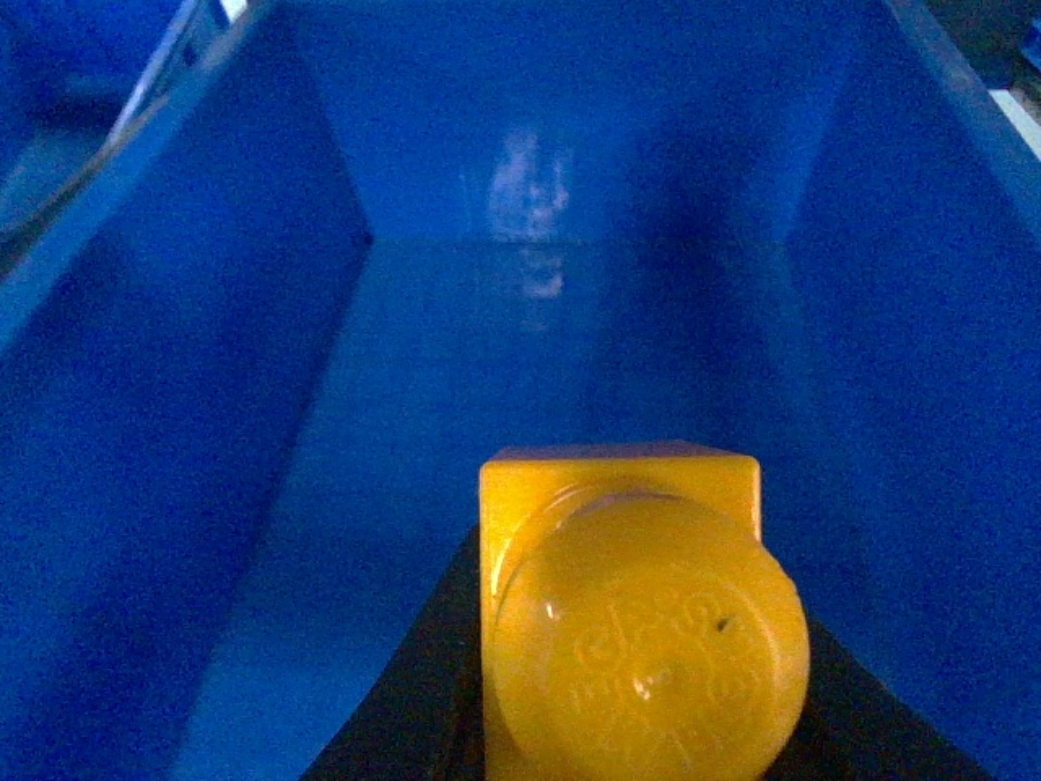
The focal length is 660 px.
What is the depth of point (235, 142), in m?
0.330
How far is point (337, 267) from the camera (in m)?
0.437
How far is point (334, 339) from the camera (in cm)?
43.1
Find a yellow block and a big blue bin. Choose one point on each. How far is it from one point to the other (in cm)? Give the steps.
Yellow block: at (644, 641), depth ≈ 6.1 cm
Big blue bin: at (742, 228), depth ≈ 44.8 cm
Offset across the image ≈ 19.5 cm
Depth offset = 44.8 - 6.1 = 38.7 cm
Straight-line distance = sqrt(offset across the image^2 + depth offset^2) = sqrt(19.5^2 + 38.7^2) = 43.3 cm
